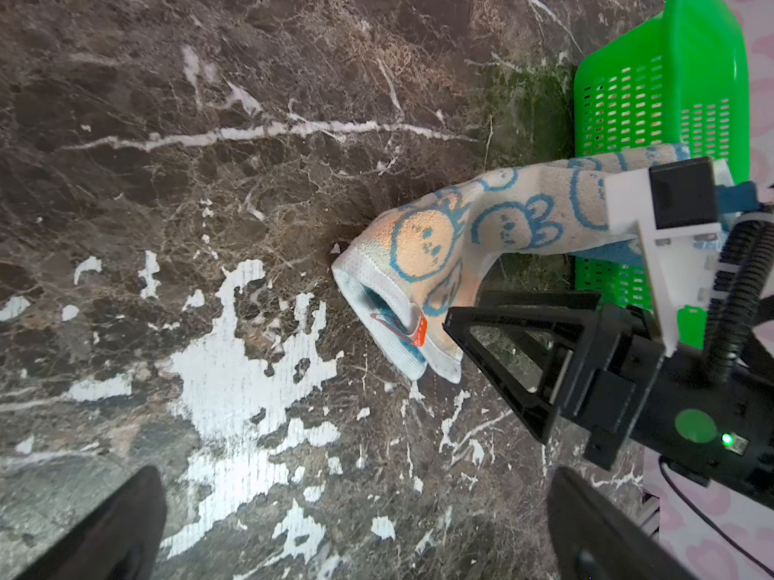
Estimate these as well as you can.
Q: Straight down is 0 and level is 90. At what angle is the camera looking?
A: 42°
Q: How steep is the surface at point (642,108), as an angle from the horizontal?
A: 76°
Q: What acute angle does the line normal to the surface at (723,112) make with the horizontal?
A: 10°
